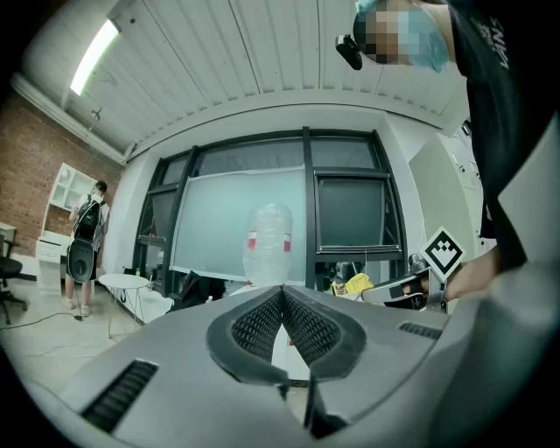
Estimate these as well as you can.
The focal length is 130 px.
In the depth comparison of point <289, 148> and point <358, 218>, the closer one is point <358, 218>.
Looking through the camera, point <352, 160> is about 1.5 m away.
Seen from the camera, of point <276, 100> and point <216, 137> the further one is point <216, 137>.
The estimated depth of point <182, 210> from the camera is 1.7 m.
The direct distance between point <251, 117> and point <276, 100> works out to 0.4 m.
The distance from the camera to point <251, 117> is 1.5 m.
